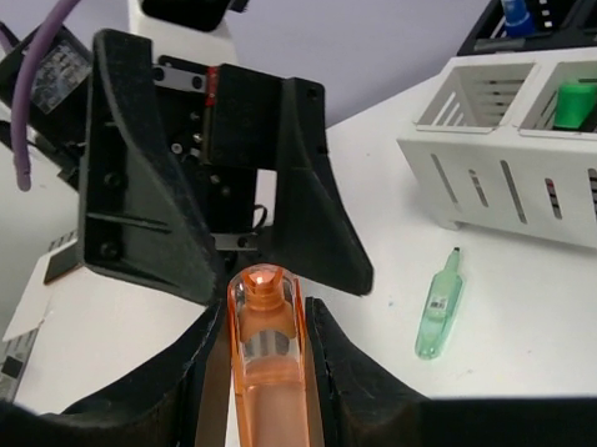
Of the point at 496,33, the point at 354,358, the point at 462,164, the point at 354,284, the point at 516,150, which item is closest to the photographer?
the point at 354,358

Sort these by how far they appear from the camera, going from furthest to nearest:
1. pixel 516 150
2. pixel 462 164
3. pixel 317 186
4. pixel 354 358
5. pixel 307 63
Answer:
pixel 307 63 → pixel 462 164 → pixel 516 150 → pixel 317 186 → pixel 354 358

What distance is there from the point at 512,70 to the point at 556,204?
0.12 metres

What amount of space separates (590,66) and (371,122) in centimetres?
34.0

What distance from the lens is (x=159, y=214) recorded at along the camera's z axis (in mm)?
189

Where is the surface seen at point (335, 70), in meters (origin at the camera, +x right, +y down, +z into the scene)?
(0.051, -0.214, 0.704)

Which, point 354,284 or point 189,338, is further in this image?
point 354,284

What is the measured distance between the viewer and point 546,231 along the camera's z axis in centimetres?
41.5

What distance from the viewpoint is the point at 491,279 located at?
1.468 ft

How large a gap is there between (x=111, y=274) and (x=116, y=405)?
0.14 metres

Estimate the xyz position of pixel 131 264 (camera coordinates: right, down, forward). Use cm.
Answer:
(-7.0, 1.7, 20.6)

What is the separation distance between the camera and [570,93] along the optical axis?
38.6cm

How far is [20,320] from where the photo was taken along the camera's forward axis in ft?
2.82

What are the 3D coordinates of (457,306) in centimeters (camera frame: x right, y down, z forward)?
(14.5, 7.6, 44.8)

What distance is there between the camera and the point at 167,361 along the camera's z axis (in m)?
0.10

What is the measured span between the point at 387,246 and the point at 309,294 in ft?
0.33

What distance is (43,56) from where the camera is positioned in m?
0.25

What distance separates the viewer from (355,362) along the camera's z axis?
93mm

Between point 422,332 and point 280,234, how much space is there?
24.2 centimetres

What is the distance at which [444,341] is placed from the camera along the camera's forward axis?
1.418 feet

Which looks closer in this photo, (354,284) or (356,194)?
(354,284)

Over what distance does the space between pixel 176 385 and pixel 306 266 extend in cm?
15.9

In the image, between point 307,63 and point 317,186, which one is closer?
point 317,186
